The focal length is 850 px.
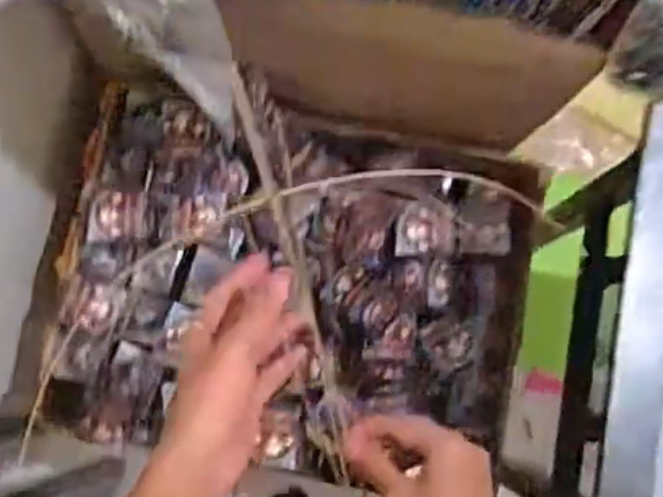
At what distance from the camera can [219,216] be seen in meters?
0.994

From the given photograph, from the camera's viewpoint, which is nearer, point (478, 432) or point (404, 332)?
point (404, 332)

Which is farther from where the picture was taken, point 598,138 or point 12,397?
point 598,138

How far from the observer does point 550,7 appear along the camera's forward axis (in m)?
0.709

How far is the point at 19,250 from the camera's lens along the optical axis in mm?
1043

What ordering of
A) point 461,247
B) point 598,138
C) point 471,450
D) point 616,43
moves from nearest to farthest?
point 471,450
point 616,43
point 461,247
point 598,138

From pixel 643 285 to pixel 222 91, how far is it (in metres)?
0.397

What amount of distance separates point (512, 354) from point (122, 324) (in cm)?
47.0

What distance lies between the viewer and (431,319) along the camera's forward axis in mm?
1018

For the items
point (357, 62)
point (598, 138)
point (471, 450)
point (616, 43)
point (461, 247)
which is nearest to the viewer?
point (471, 450)

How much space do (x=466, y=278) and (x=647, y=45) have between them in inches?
16.83

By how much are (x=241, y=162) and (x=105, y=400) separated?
31.9cm

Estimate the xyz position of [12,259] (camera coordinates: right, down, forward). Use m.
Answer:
(-0.386, 0.014, 1.023)

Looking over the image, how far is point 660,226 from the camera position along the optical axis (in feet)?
2.391

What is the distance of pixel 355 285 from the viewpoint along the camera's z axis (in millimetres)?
985

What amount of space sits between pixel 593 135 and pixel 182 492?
115.0cm

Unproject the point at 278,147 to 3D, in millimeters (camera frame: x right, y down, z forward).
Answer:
(-61, -117, 989)

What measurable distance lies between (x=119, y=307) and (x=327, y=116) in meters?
0.328

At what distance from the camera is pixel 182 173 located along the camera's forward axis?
997 millimetres

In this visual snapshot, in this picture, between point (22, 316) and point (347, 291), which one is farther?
point (22, 316)

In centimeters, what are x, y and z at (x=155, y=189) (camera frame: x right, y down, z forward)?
(-20.6, -6.9, 99.4)

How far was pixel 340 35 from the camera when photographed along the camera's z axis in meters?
0.946

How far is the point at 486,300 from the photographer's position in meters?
1.110
